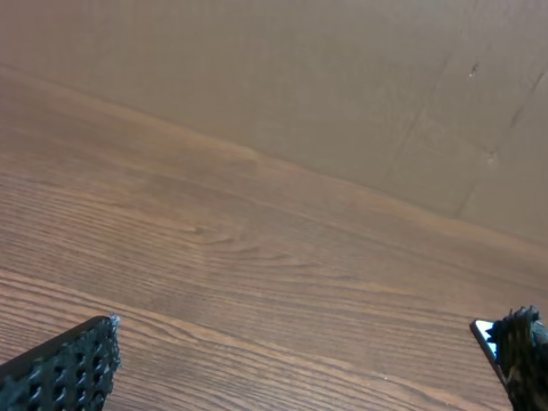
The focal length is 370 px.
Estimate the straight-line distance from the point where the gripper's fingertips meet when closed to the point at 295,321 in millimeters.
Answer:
248

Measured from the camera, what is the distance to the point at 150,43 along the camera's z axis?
565mm

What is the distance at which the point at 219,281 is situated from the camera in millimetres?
348

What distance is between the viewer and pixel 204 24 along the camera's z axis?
0.54 m

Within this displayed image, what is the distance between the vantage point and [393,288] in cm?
41.4

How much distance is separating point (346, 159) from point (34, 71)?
0.51 meters

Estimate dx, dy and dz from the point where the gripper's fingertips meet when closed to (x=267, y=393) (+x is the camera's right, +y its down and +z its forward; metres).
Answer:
(-0.010, 0.102, 0.172)

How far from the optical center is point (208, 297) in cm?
32.8

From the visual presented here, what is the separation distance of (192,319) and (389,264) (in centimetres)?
25.8

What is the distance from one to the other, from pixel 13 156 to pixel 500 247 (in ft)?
2.27

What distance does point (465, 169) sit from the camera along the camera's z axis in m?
0.60

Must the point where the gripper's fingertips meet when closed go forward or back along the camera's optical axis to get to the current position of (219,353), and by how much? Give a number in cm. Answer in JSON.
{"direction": "forward", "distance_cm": 18.9}

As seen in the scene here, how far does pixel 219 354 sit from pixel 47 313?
12.6cm

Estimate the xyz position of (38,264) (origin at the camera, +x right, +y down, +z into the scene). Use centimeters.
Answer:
(-18.8, 4.7, 30.9)

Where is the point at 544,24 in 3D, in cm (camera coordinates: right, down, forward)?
(38.0, -25.5, 49.3)

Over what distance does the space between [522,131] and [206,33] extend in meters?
0.51

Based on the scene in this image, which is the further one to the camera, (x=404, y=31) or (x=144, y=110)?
(x=144, y=110)

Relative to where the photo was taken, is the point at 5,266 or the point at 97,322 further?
the point at 5,266

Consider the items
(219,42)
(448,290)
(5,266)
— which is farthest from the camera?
(219,42)

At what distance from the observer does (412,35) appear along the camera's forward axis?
52.0 centimetres

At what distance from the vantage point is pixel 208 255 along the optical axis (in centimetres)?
37.4

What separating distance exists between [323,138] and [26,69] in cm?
47.8

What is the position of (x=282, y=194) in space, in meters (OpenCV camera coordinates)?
(0.013, -0.015, 0.523)

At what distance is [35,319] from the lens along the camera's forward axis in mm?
268

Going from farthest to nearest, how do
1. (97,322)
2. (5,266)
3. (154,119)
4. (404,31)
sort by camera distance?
(154,119) > (404,31) > (5,266) > (97,322)

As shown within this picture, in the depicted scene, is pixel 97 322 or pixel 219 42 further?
pixel 219 42

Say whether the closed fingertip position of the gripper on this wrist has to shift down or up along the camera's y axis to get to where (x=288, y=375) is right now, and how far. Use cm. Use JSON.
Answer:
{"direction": "down", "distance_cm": 9.7}
